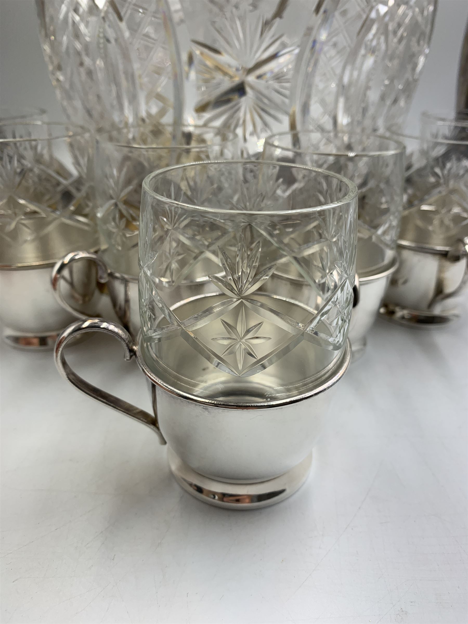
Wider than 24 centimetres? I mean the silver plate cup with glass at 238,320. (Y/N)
N

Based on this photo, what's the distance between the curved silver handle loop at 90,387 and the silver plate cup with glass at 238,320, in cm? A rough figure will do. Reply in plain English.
The direct distance between the curved silver handle loop at 90,387 and the silver plate cup with glass at 238,320 works out to 5 centimetres.

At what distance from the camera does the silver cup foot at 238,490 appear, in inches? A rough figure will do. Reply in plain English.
The z-distance from the camera to the silver cup foot at 238,490 is 9 inches.

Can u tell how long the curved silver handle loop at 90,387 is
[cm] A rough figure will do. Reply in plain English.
Based on the photo, the length of the curved silver handle loop at 90,387 is estimated at 5 centimetres.

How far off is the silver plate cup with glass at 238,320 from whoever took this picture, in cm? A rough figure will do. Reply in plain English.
From the viewpoint of this photo, the silver plate cup with glass at 238,320 is 21 centimetres away.

